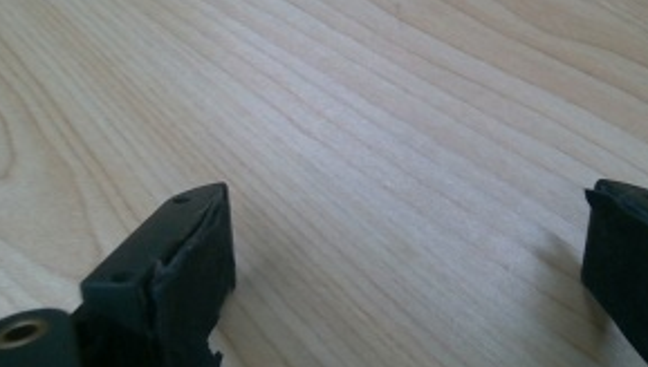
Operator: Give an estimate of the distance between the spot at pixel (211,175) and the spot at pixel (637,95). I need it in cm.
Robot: about 10.9cm
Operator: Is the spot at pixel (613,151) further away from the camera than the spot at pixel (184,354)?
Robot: yes
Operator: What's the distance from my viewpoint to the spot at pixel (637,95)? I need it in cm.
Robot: about 11.8cm
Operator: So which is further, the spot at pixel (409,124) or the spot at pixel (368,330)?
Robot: the spot at pixel (409,124)
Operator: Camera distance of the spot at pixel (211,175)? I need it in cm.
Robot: about 11.9cm
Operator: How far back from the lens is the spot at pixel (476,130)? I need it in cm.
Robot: about 11.8cm
